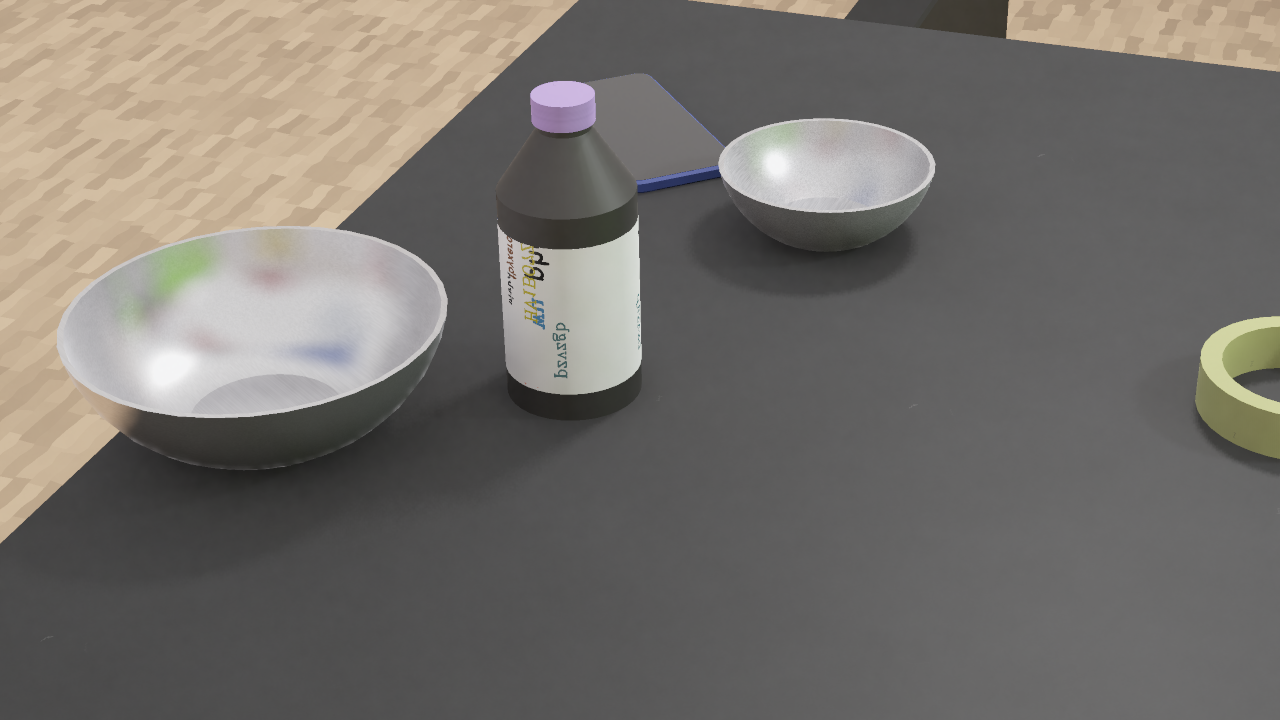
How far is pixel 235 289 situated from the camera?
112.8cm

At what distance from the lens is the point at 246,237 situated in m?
1.125

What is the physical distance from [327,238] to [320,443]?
0.518 feet

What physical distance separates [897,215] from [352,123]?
5.837 feet

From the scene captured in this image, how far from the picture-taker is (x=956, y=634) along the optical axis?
92.4 centimetres

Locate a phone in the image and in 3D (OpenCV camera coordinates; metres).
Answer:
(653,133), at (0.008, -0.137, 1.337)

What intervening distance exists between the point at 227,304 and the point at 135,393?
7.6 centimetres

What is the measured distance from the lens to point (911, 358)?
111.9cm

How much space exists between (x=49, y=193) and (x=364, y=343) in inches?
67.76

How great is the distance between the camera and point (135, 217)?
8.711 feet

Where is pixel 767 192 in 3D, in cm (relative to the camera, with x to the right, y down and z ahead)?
(7.3, -9.6, 125.8)

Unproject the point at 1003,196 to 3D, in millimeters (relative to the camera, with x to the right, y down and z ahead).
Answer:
(210, -94, 1273)

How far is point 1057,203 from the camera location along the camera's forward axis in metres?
1.264

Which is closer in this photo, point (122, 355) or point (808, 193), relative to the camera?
point (122, 355)

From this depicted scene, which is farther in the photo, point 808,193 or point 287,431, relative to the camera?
point 808,193

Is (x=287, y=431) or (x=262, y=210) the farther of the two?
(x=262, y=210)

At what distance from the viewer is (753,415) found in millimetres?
1075

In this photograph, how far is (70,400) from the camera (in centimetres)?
229.6
